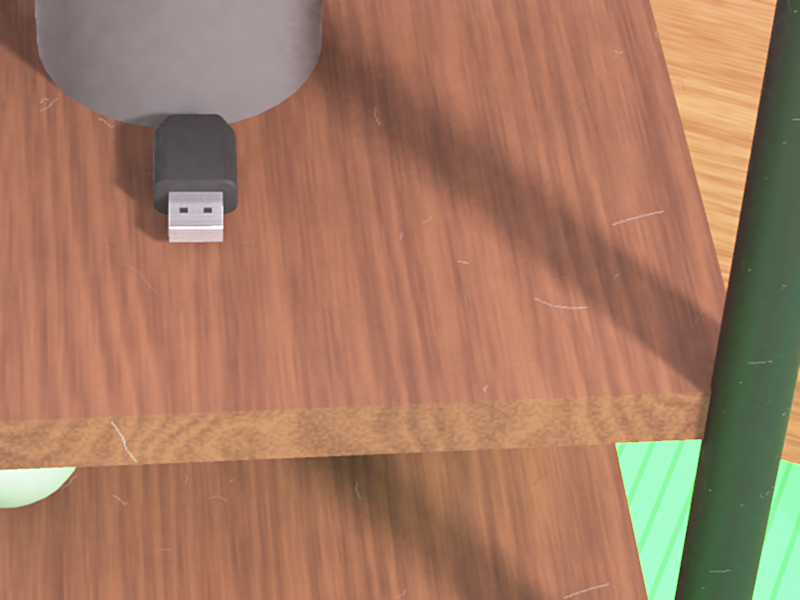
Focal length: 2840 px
Depth to the USB stick at <195, 175>, please. Answer: about 24.9 in
How long would a straight line from the USB stick at <195, 175> to the surface at <702, 170> be? Answer: about 35.0 in
What's the camera depth reading for the surface at <580, 190>? Answer: about 25.7 in
what depth is the surface at <530, 311> at Answer: about 24.5 in
Please compute the straight-line distance between the surface at <530, 311> and the surface at <683, 491>. Answer: about 20.8 in
Please tell me the depth of the surface at <711, 183> as seen from the camera. Answer: about 59.1 in
Tell me which of the surface at <371, 231> and the surface at <683, 491> is more distant from the lens. Answer: the surface at <683, 491>
